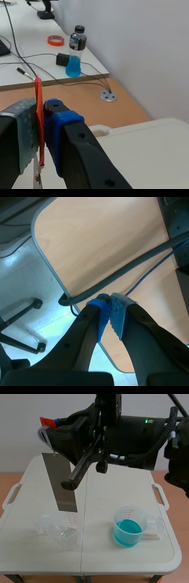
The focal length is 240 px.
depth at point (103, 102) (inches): 38
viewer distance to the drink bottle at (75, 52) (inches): 40
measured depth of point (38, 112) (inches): 5
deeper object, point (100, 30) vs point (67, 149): point (100, 30)
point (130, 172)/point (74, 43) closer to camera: point (130, 172)
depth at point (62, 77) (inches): 41
